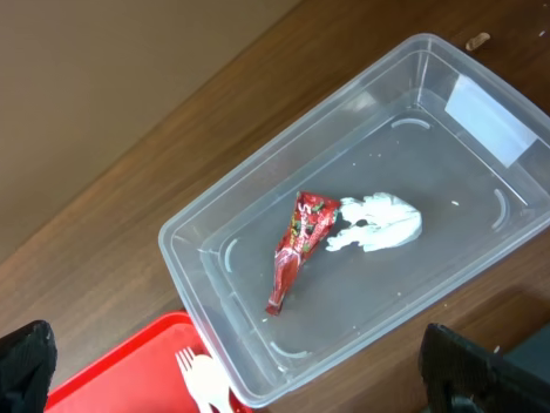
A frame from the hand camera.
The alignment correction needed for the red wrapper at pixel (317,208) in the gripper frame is 8.3 cm to the right and 10.3 cm down.
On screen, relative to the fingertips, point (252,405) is lower.
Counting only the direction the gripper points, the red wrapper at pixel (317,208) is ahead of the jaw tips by 29.2 cm.
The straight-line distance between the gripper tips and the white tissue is 30.6 cm.
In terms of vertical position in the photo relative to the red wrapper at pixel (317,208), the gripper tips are further down.
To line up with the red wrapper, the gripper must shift right.
